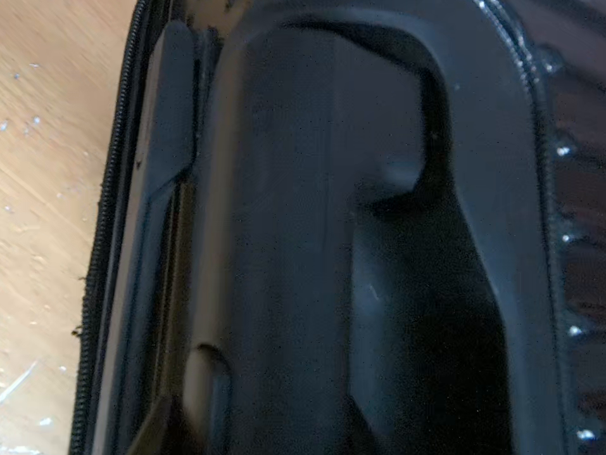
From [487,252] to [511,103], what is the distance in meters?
0.030

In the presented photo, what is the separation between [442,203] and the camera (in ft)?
0.291

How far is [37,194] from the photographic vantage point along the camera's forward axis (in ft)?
0.748

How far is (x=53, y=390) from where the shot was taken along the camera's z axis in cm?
23.0

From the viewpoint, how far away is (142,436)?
3.14 inches

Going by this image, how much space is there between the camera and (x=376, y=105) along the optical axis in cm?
8.0

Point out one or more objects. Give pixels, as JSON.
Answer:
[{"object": "handle", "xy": [308, 214]}]

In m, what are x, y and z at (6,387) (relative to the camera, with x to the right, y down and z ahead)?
(-0.159, 0.080, 0.217)

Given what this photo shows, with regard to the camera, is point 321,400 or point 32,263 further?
point 32,263

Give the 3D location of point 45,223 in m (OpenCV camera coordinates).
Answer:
(-0.150, -0.002, 0.230)

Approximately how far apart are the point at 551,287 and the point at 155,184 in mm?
90

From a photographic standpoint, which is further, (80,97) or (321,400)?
(80,97)

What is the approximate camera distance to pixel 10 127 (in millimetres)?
221

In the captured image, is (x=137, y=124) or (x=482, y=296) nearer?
(x=482, y=296)

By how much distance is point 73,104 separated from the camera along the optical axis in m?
0.240

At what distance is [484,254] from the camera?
90 mm

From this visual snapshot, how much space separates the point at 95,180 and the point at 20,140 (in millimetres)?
48

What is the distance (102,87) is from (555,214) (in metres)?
0.250
